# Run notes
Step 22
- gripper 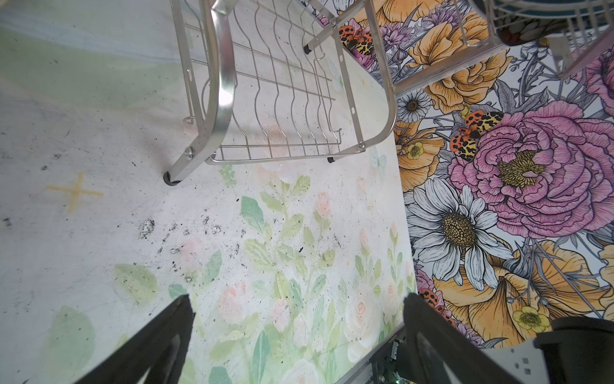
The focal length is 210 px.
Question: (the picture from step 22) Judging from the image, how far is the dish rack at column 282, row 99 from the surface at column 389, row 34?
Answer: About 18.4 inches.

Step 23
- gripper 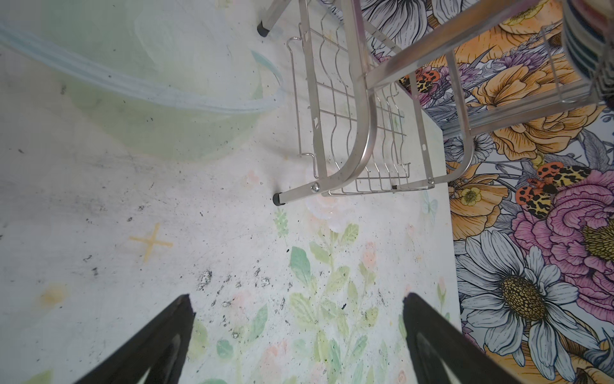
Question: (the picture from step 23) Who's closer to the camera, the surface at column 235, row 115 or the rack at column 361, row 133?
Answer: The closer one is the rack at column 361, row 133.

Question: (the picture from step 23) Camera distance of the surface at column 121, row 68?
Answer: About 7.7 inches.

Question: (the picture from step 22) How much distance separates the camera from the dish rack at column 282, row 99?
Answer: It's 15.2 inches away.

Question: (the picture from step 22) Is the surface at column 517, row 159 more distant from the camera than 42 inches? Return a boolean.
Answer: False

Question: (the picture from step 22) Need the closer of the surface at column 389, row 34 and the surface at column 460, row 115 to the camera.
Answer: That's the surface at column 389, row 34.

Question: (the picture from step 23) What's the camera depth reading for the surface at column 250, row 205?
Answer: 10.1 inches.

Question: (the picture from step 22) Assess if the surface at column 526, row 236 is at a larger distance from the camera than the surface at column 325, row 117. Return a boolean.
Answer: True

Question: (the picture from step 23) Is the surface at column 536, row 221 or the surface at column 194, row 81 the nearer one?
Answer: The surface at column 194, row 81 is in front.

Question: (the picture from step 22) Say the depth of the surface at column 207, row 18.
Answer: Depth: 5.1 inches.

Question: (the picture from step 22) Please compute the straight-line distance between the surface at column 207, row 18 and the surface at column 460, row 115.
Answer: Best guess: 33.4 inches.

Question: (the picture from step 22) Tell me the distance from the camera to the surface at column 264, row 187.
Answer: It's 12.7 inches away.

